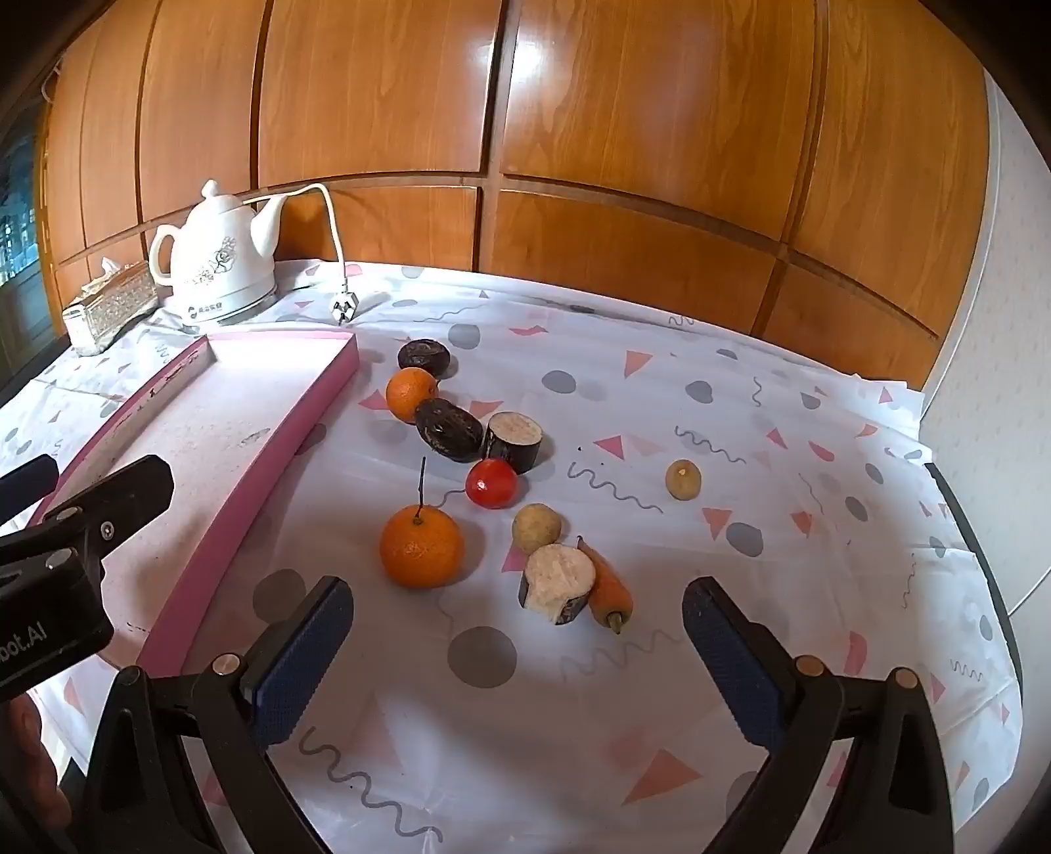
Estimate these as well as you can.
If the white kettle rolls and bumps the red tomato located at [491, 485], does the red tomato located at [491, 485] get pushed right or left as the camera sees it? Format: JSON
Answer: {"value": "right"}
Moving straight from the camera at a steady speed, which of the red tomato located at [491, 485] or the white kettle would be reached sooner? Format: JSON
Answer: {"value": "the red tomato"}
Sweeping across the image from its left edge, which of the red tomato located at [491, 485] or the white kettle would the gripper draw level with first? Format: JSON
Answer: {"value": "the white kettle"}
